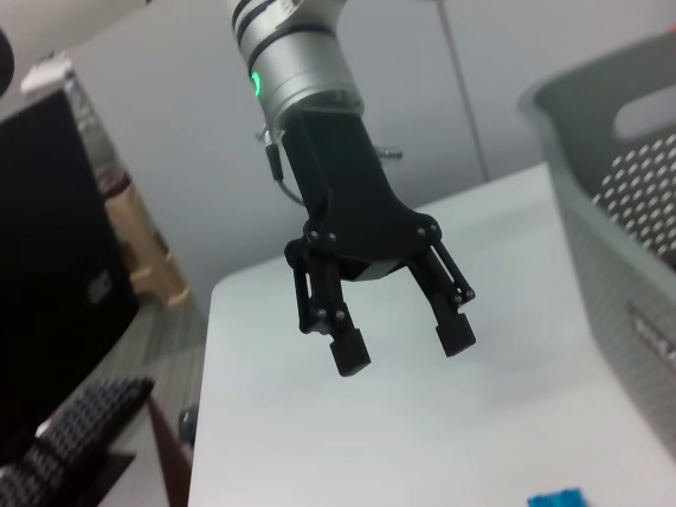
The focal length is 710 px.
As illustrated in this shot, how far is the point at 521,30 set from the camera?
0.770 meters

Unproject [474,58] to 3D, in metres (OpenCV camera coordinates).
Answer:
(0.147, -0.211, 0.781)

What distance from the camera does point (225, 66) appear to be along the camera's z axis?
0.771 metres

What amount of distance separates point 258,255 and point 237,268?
0.107 feet

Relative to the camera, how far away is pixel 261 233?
2.841ft

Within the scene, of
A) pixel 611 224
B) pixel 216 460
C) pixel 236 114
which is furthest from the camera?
pixel 236 114

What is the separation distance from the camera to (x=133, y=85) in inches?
30.56

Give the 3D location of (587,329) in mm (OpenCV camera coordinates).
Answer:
(184, 56, 535)

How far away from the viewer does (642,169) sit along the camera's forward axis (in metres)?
0.506

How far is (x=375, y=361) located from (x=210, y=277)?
36.0 cm

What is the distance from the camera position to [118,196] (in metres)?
2.269

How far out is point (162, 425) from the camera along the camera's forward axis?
1.028m

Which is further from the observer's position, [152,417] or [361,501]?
[152,417]

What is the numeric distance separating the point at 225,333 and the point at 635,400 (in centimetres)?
39.7

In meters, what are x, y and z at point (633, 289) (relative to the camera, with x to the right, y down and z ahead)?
(0.140, 0.017, 0.344)

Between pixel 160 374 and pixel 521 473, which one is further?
pixel 160 374

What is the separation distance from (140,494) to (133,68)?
50.2 cm

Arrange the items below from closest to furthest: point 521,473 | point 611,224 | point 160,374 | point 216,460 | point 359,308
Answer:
point 611,224 → point 521,473 → point 216,460 → point 359,308 → point 160,374

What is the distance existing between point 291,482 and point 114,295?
0.588 meters

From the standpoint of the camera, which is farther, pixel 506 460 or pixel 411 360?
pixel 411 360

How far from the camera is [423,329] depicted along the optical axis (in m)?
0.607

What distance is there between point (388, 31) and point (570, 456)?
0.489 m

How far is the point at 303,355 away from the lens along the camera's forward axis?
0.633 metres
